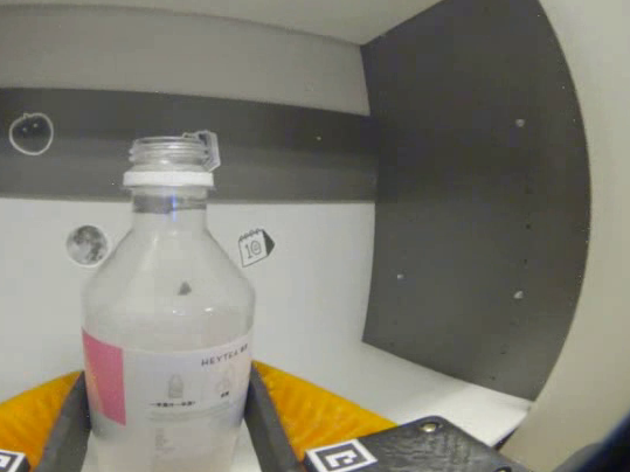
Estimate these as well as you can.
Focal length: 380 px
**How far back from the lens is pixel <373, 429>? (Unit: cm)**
10.7

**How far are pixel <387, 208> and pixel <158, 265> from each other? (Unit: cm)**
39.4

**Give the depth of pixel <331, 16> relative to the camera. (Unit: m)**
0.376

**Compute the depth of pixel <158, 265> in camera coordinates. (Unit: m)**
0.106

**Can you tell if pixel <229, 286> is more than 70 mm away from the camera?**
yep

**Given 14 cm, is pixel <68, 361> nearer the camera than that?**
nope

